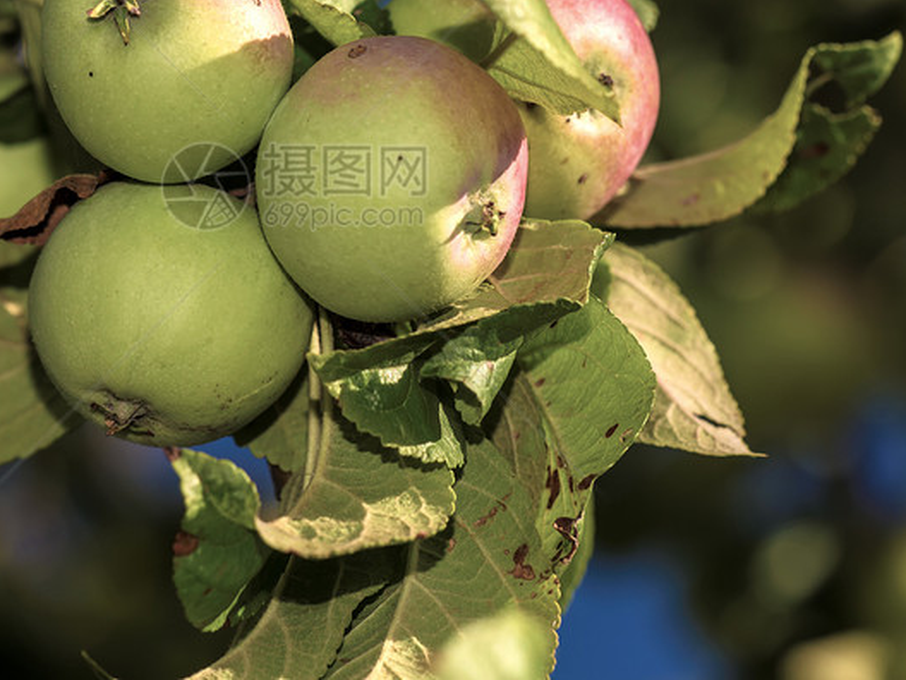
please estimate depth for the green apple at (x=167, y=313)
Answer:
About 18 inches from the camera.
Let me know the depth of the red blushed apple at (x=392, y=179).
Answer:
Somewhere near 17 inches.
Quick one: is the green apple at (x=167, y=313) under 2 inches wide? Write 1 for yes and 0 for no.
Answer:
0
